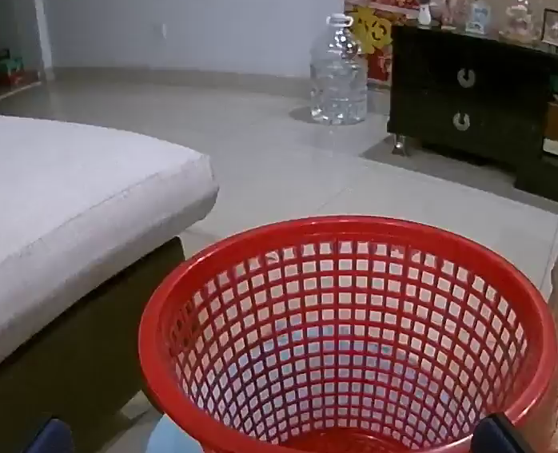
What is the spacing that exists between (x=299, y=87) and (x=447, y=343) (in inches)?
80.71

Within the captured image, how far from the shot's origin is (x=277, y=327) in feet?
1.101

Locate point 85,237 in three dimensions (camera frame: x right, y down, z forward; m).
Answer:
(-0.178, 0.007, 0.432)

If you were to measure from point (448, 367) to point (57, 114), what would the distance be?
100.59 inches

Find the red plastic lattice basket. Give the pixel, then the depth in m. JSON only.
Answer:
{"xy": [349, 376], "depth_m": 0.355}

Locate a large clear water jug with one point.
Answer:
(337, 73)

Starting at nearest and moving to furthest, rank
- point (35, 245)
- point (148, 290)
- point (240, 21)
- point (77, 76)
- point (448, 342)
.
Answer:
point (448, 342), point (35, 245), point (148, 290), point (240, 21), point (77, 76)

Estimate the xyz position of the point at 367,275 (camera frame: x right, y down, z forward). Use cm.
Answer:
(6.1, 3.3, 33.5)

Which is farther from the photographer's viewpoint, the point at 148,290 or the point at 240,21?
the point at 240,21

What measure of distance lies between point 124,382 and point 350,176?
1.072 metres

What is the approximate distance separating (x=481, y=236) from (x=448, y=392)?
38.19 inches

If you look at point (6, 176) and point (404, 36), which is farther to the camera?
point (404, 36)

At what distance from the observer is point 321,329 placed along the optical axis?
0.349 meters

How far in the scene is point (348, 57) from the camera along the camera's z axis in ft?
5.992

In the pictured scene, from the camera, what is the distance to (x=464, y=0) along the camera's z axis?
1396 millimetres

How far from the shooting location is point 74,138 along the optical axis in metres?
0.588

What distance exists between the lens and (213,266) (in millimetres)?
298

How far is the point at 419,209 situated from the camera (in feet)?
4.259

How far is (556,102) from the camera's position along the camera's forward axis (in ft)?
4.187
